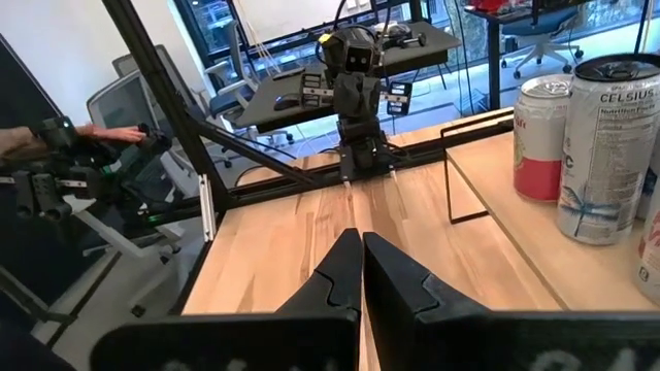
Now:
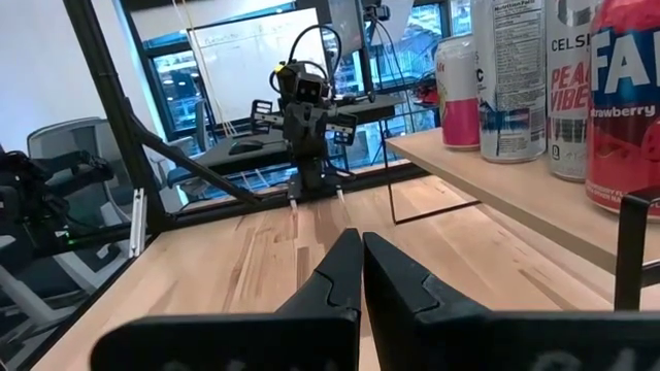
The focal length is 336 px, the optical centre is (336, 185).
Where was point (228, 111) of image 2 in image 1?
[260, 32]
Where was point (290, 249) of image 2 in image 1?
hidden
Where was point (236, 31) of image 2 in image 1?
out of view
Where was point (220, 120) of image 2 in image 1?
[253, 42]
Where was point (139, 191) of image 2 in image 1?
[203, 176]
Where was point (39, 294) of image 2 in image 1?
[126, 234]
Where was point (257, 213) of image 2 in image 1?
[313, 192]
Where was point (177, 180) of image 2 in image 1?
[220, 111]
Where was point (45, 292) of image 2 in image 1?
[131, 233]
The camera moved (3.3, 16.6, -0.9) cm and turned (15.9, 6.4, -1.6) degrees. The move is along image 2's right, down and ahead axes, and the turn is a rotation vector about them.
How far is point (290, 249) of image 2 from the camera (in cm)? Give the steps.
Same point in image 1: hidden, so can't triangulate
Estimated depth ≈ 56.0 cm
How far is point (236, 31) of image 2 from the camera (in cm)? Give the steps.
Same point in image 1: out of view, so can't triangulate
Estimated depth ≈ 331.6 cm
